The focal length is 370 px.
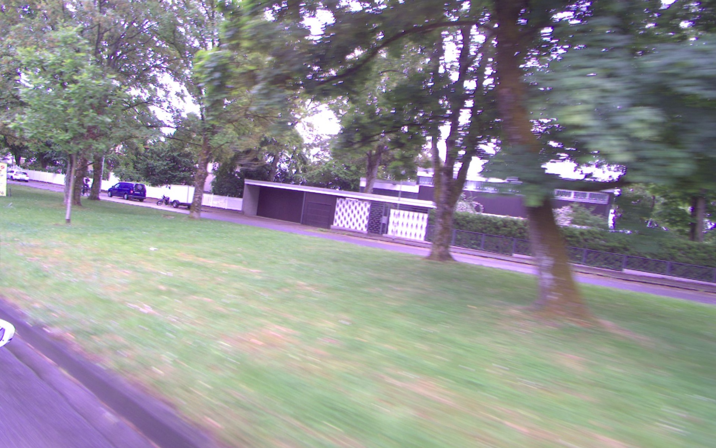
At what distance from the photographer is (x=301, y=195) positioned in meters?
35.8

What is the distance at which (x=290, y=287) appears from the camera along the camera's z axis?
262 inches

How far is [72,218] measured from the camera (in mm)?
14270

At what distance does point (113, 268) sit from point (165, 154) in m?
40.3

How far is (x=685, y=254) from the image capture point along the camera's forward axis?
2103 cm

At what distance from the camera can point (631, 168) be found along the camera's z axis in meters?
4.71

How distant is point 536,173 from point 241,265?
6.41 metres

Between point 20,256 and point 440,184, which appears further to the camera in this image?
point 440,184

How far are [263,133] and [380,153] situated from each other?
16.8 feet

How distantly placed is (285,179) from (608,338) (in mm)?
39710

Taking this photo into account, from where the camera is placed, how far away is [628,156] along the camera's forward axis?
13.3 feet

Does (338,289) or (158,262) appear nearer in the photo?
(338,289)

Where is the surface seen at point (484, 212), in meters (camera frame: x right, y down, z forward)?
(10.78, -1.74, 31.69)

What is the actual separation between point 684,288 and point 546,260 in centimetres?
1799

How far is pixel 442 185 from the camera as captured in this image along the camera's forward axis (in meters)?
13.7

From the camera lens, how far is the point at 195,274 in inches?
277

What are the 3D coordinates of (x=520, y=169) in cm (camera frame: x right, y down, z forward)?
(242, -93, 554)

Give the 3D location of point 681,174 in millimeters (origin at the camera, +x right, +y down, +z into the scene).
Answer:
(3785, -669, 4322)

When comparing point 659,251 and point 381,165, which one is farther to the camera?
point 381,165

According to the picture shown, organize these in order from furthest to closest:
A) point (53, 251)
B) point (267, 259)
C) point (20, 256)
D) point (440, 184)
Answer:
point (440, 184) → point (267, 259) → point (53, 251) → point (20, 256)

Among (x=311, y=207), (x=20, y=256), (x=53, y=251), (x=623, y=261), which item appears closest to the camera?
(x=20, y=256)

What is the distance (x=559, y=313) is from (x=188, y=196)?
110 ft

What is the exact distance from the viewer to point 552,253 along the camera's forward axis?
247 inches
